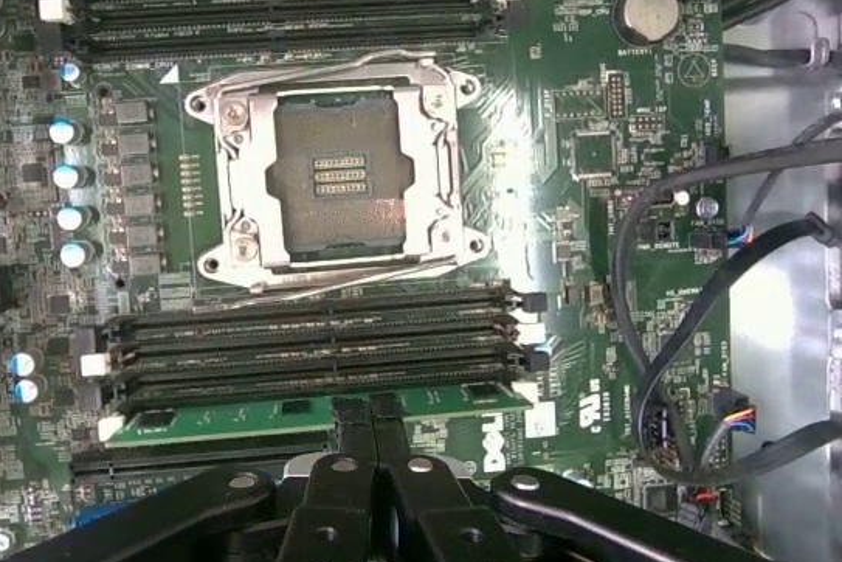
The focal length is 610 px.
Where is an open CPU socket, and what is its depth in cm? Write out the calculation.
Pixel: (341, 173)
Opposite edges: (217, 179), (458, 160)
Apparent size = √((458 - 217)² + (179 - 160)²) = 242 px
Real size ≈ 8.5 cm
Depth = focal length × real size / apparent size = 610 × 8.5 / 242 = 21.4 cm
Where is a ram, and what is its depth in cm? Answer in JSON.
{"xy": [270, 415], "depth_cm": 20.4}
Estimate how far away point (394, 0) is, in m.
0.212
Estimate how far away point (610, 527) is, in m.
0.088
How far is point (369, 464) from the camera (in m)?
0.108
